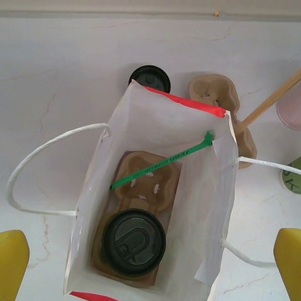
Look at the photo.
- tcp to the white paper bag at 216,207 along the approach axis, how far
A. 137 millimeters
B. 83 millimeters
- A
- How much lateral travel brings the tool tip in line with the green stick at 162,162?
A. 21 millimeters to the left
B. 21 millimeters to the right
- B
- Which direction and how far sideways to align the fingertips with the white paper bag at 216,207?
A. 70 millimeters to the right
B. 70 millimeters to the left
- A
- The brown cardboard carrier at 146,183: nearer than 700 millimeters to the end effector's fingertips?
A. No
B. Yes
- B
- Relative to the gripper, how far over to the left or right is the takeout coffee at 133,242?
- 19 millimeters to the left.
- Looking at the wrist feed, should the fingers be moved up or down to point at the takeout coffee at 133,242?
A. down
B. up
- A
